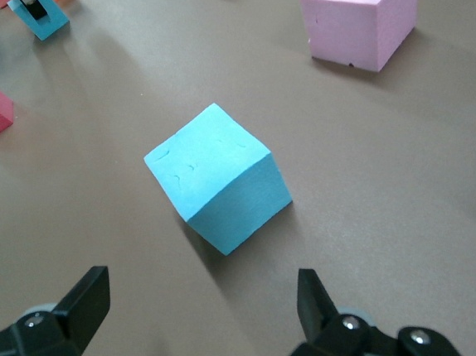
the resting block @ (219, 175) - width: 6.0 centimetres
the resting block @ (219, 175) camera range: 17.9 centimetres
